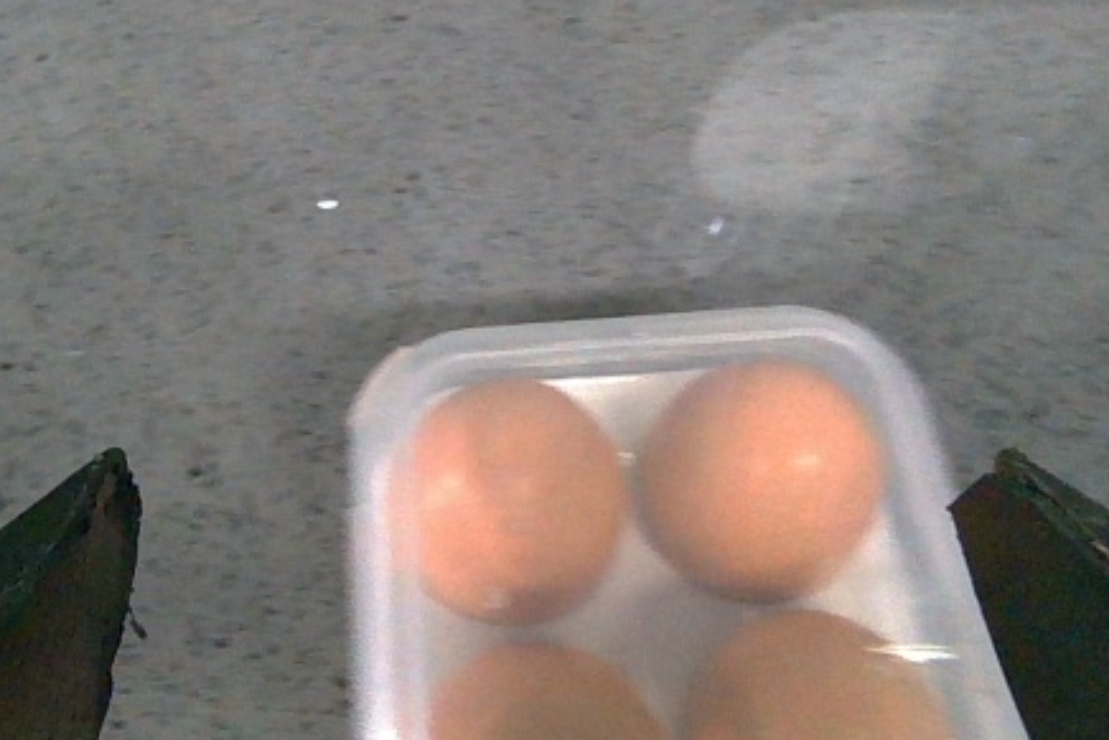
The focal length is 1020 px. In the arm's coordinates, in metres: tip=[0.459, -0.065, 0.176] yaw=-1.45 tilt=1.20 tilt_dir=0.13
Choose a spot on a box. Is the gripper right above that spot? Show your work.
Box: pixel (667, 647)
Going straight down, the gripper lands at: (516, 679)
Error right in the image ≈ 0.025 m
Error up in the image ≈ 0.010 m
Image right, in the arm's axes = (cos(yaw), sin(yaw)) = (cos(-1.45), sin(-1.45)) = (0.121, -0.993)
Image up, in the arm's axes = (-sin(yaw), cos(yaw)) = (0.993, 0.121)
Move = error right · image right + error up · image up = 0.025 · (0.121, -0.993) + 0.010 · (0.993, 0.121) = (0.013, -0.024) m
Goal = tip + move = (0.459, -0.065) + (0.013, -0.024) = (0.472, -0.089) m
Distance to move = √(0.013² + (-0.024)²) = 0.027 m
Lined up (within 0.02 m)? 0.027 ≥ 0.02, so no
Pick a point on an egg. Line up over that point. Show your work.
Egg: pixel (764, 461)
Going straight down, the gripper lands at: (516, 679)
Error right in the image ≈ 0.040 m
Error up in the image ≈ 0.032 m
Image right, in the arm's axes = (cos(yaw), sin(yaw)) = (cos(-1.45), sin(-1.45)) = (0.121, -0.993)
Image up, in the arm's axes = (-sin(yaw), cos(yaw)) = (0.993, 0.121)
Move = error right · image right + error up · image up = 0.040 · (0.121, -0.993) + 0.032 · (0.993, 0.121) = (0.037, -0.036) m
Goal = tip + move = (0.459, -0.065) + (0.037, -0.036) = (0.496, -0.101) m
Distance to move = √(0.037² + (-0.036)²) = 0.052 m
Already lined up (within 0.02 m)? 0.052 ≥ 0.02, so no
